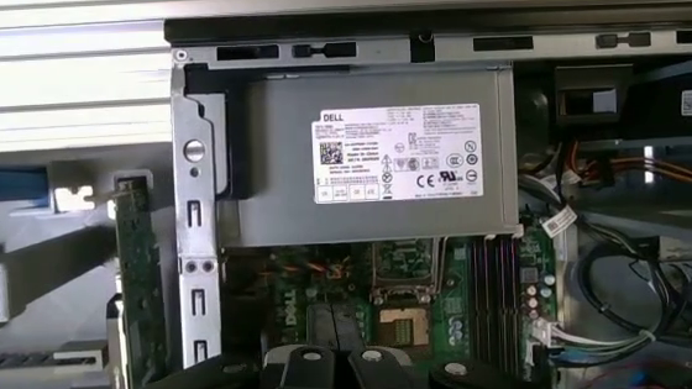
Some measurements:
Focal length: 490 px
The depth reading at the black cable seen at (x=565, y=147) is 12.9 inches.
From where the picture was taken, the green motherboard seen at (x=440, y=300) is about 14.5 inches away.
